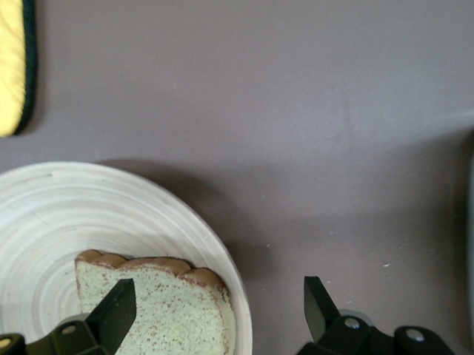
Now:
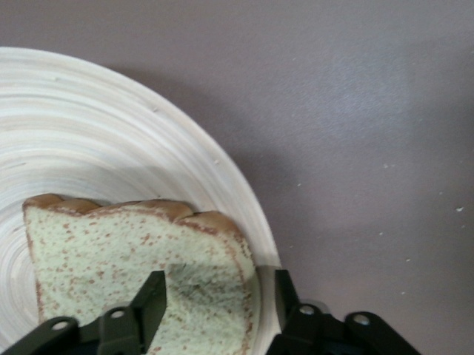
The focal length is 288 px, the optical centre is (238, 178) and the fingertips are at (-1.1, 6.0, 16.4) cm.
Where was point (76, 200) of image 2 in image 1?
[110, 255]
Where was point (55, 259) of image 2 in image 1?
[95, 297]
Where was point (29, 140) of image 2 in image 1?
[81, 214]
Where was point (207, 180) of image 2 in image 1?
[200, 247]
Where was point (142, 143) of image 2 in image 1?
[157, 220]
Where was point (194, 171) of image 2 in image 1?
[192, 241]
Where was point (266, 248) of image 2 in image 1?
[239, 295]
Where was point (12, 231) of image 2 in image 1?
[63, 274]
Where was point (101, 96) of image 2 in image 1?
[131, 189]
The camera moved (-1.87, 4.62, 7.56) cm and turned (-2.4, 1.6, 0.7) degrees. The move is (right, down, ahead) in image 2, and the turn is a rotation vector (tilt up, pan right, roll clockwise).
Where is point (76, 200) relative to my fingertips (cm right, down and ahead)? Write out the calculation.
Same point in image 1: (110, 255)
Lens distortion: small
With the camera's turn undone = (110, 255) rotated by (2.4, -1.6, -0.7) degrees = (103, 245)
Parallax in y = 245 - 200 = 45 px
Pixels from centre = 245 - 178 = 67 px
Depth = (focal length · move down - pixels from centre · move ahead) / parallax = (288 · 4.62 - 67 · 7.56) / 45 = (1330.56 - 506.52) / 45 = 824.04 / 45 = 18.3 cm
Right of the camera = (x - centre x) · depth / focal length = (76 - 238) · 18.3 / 288 = -10.3 cm
Down from the camera = (y - centre y) · depth / focal length = (200 - 178) · 18.3 / 288 = 1.4 cm
From the fingertips = (right, down, depth) - fingertips = (-10.3, 1.4, 18.3) - (-1.1, 6.0, 16.4) = (-9.2, -4.6, 1.9) cm
Between the fingers? no
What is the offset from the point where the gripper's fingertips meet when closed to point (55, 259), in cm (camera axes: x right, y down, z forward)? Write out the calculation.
Same point in image 1: (95, 297)
Lens distortion: small
With the camera's turn undone = (95, 297) rotated by (2.4, -1.6, -0.7) degrees = (89, 286)
Parallax in x = 89 - 55 = 34 px
Pixels from centre = 89 - 238 = -149 px
Depth = (focal length · move right - pixels from centre · move ahead) / parallax = (288 · (-1.87) - (-149) · 7.56) / 34 = (-538.56 - (-1126.44)) / 34 = 587.88 / 34 = 17.3 cm
Right of the camera ≈ -11.1 cm
Down from the camera ≈ 5.0 cm
From the fingertips = (right, down, depth) - fingertips = (-11.1, 5.0, 17.3) - (-1.1, 6.0, 16.4) = (-10.0, -1.0, 0.9) cm
Between the fingers? no
